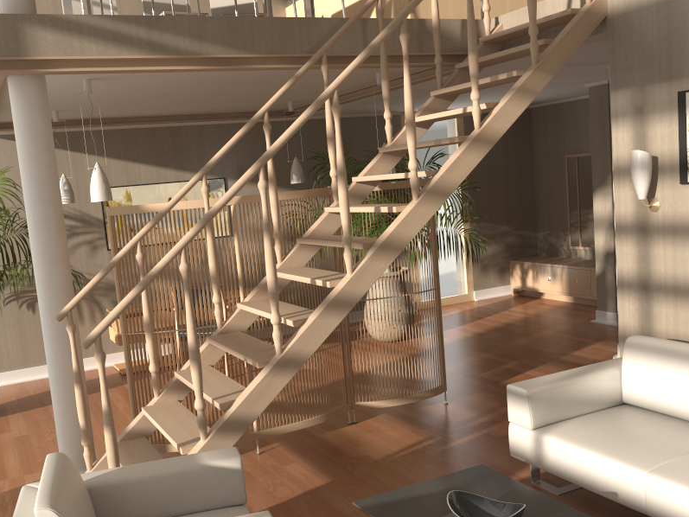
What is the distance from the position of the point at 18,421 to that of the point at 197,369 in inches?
128

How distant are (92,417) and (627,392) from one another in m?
4.02

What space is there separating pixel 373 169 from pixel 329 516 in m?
2.18

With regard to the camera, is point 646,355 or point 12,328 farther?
point 12,328

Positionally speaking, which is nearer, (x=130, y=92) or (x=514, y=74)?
(x=514, y=74)

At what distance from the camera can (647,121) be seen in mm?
4339

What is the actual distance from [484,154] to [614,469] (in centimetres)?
175

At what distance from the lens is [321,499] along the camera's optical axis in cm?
408

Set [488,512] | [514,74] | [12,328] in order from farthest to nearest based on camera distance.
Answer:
[12,328] > [514,74] > [488,512]

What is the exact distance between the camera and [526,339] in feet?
24.4

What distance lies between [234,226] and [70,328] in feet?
3.76

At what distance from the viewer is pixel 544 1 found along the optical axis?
4946 mm

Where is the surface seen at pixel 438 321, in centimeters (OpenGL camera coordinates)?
(68, -45, -551)

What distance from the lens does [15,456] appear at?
17.0 feet

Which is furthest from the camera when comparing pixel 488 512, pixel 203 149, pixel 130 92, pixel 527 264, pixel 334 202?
pixel 527 264

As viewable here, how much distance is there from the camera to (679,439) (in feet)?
11.4

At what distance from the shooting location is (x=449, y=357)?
6960mm

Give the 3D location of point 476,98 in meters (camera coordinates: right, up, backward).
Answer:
(0.70, 0.85, -4.14)

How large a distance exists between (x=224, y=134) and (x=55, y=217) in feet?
13.3

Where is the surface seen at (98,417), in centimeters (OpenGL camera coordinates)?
(-193, -125, -596)

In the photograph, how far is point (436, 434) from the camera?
496cm

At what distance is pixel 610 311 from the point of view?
25.6 feet

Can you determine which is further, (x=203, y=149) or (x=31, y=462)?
(x=203, y=149)
